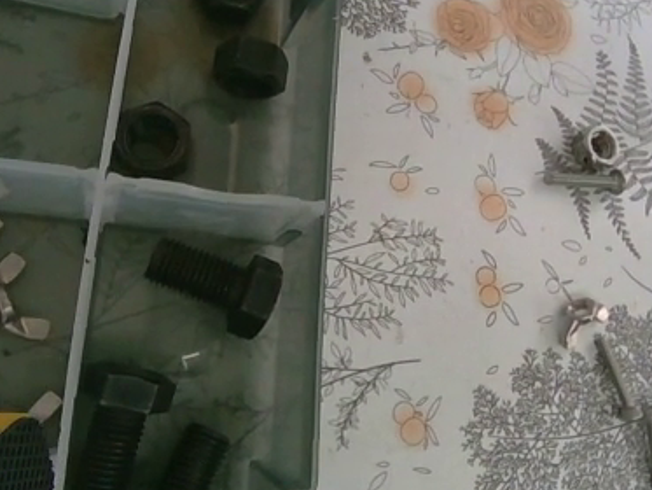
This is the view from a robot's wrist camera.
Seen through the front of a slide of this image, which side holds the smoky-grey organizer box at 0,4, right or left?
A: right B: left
B
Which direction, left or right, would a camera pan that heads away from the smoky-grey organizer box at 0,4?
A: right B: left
A
